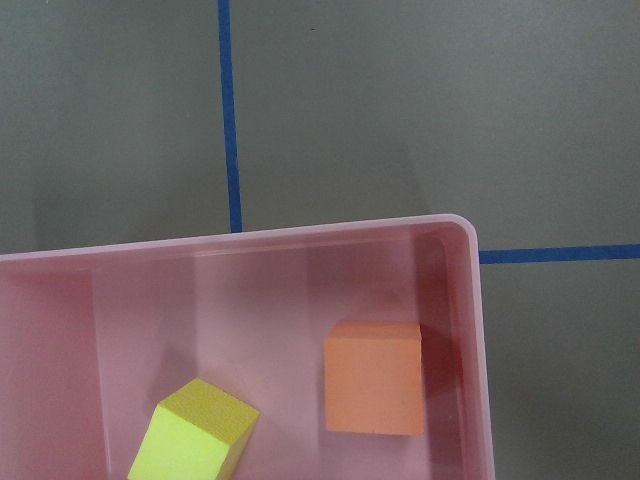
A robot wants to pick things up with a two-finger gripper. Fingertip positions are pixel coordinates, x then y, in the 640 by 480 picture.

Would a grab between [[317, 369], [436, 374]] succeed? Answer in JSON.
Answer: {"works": true}

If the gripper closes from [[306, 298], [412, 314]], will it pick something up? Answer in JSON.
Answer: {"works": false, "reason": "slips"}

